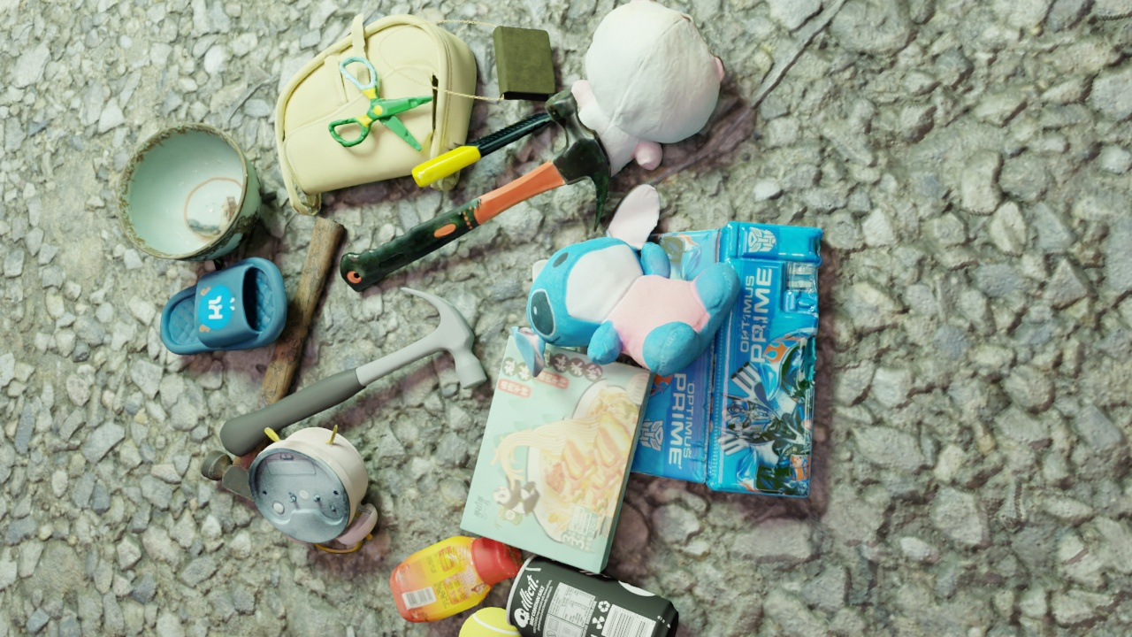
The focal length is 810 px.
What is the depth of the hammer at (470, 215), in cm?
84.0
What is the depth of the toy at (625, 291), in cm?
73.3
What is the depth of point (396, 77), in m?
0.84
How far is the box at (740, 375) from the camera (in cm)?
74.9
